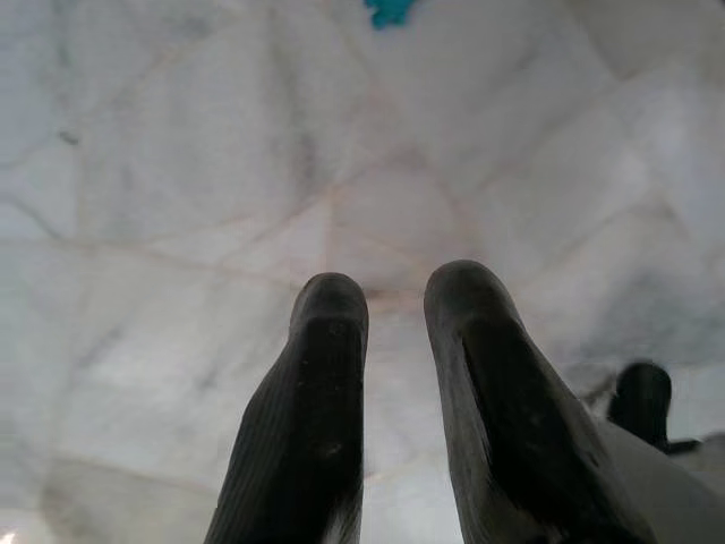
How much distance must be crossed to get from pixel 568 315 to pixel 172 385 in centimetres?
57.3

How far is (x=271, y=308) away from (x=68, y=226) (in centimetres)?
34.6

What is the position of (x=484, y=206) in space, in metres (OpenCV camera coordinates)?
(0.167, -0.094, 0.652)

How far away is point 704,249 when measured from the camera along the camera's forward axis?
0.633 meters

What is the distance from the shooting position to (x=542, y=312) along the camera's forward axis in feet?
2.106

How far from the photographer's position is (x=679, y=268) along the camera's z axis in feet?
2.079

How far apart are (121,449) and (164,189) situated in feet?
1.266

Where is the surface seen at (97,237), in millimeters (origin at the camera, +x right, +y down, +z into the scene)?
(-404, -54, 688)

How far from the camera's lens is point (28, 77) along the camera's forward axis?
802 mm

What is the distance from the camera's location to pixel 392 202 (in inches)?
25.86

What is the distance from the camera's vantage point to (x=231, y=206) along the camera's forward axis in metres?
0.669

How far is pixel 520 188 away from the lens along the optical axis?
651 millimetres

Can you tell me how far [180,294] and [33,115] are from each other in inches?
17.30

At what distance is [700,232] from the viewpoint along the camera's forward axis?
63.5cm

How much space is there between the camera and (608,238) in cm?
64.1

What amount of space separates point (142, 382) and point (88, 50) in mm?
577

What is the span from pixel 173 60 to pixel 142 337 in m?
0.427

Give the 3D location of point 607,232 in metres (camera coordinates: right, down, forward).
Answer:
(0.339, -0.057, 0.642)
